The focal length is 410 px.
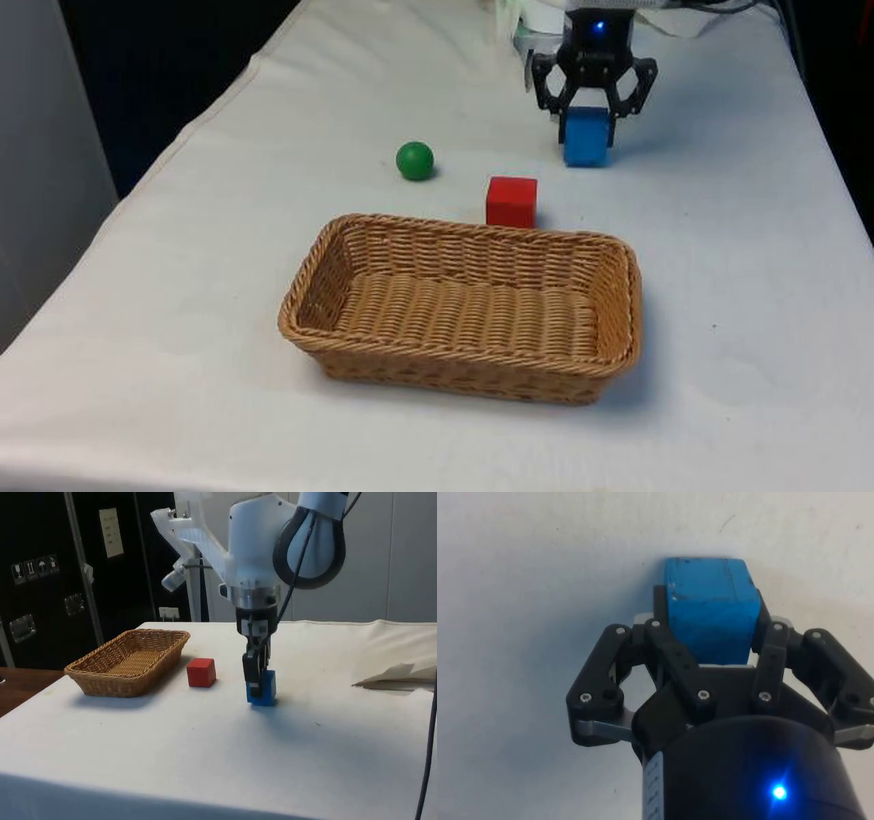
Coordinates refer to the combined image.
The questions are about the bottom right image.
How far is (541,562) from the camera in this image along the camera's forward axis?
264mm

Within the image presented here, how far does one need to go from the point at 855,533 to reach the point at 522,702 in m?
0.273

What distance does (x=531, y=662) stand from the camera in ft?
1.037

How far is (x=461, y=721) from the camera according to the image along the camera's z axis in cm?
35.5

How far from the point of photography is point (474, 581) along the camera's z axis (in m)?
0.271

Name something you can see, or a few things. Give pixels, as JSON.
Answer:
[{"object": "blue cube", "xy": [712, 615]}]

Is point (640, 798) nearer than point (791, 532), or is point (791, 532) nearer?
point (791, 532)

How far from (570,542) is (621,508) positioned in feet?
0.125

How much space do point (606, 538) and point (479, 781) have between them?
0.930 ft

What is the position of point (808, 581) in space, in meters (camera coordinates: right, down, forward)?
(0.102, -0.055, 0.280)

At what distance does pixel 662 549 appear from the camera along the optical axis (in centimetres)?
26.1

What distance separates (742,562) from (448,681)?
0.780 feet

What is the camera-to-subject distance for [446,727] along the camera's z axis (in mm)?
358

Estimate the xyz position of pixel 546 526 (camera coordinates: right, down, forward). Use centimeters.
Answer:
(-6.6, -8.2, 24.9)

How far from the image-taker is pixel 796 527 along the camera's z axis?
0.840 feet

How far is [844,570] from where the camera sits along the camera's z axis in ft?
0.907

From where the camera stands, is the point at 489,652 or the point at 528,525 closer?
the point at 528,525

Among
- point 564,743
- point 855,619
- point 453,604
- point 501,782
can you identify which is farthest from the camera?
point 501,782
